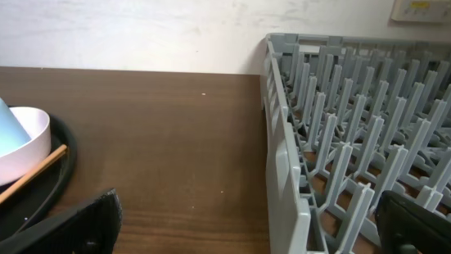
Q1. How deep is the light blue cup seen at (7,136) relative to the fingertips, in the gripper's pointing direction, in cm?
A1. Around 18.9 cm to go.

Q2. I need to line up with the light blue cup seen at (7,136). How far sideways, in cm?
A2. Looks like 27.7 cm to the left.

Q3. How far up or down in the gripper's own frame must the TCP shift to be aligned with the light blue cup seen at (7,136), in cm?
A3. Go 8.8 cm down.

